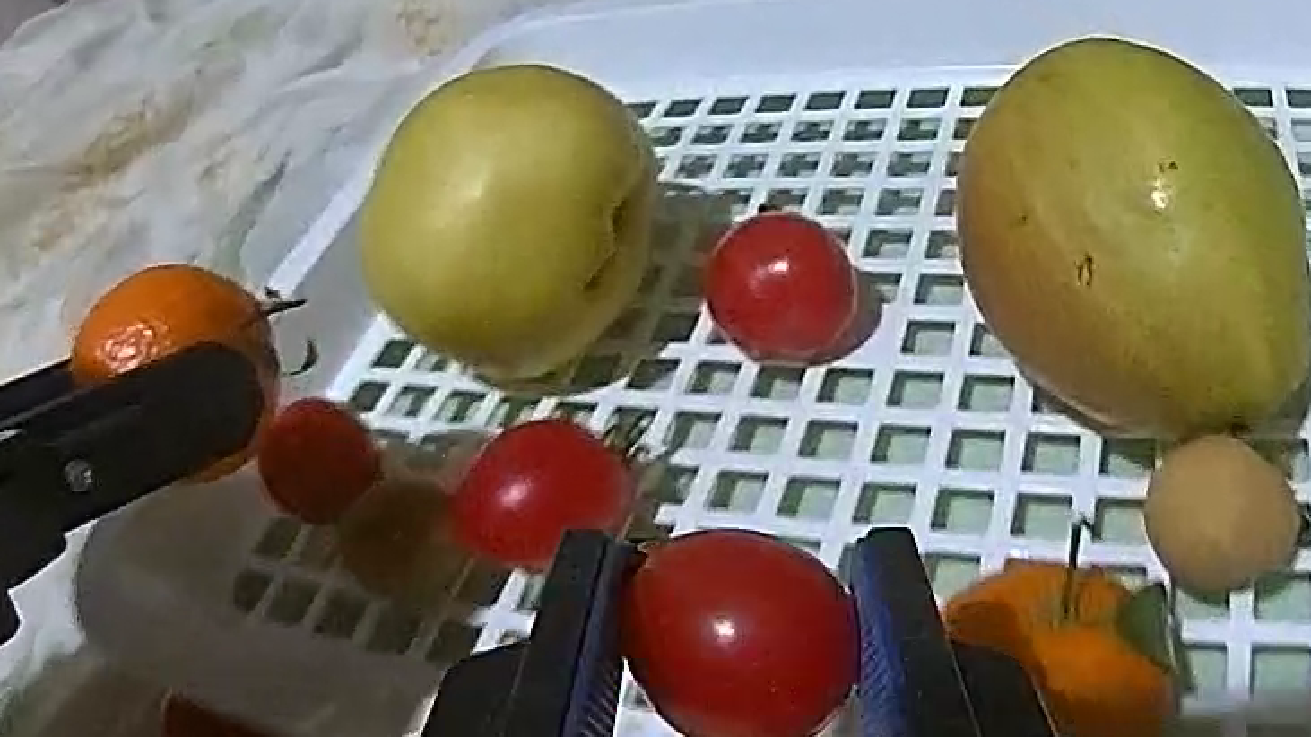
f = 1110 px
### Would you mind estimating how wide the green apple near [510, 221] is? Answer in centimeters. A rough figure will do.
From the image, the width of the green apple near [510, 221] is estimated at 7 centimeters.

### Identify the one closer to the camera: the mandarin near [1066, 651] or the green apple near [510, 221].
Out of the mandarin near [1066, 651] and the green apple near [510, 221], closest to the camera is the mandarin.

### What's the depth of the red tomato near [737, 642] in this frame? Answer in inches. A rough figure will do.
Relative to the camera, the red tomato near [737, 642] sits at a depth of 4 inches.

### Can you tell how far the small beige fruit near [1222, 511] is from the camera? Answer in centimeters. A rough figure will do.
The small beige fruit near [1222, 511] sits 16 centimeters from the camera.

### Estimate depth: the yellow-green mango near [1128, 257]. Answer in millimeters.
From where the picture was taken, the yellow-green mango near [1128, 257] is about 176 millimeters away.

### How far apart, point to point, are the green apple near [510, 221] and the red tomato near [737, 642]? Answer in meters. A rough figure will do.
Going straight from the green apple near [510, 221] to the red tomato near [737, 642] covers 0.14 meters.

